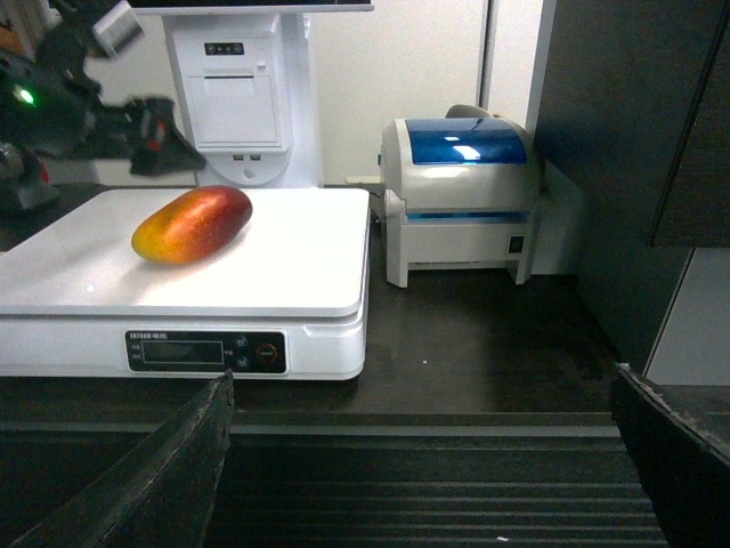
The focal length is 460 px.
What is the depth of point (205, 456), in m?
0.086
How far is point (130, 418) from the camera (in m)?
0.383
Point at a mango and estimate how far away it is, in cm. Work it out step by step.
Location: (201, 222)
Opposite edges: (145, 259), (244, 193)
Apparent size = sqrt((244 - 145)^2 + (259 - 193)^2) = 119 px
Physical size: about 11.0 cm
Depth = focal length * physical size / apparent size = 460 * 11.0 / 119 = 42.5 cm
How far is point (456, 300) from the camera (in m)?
0.541
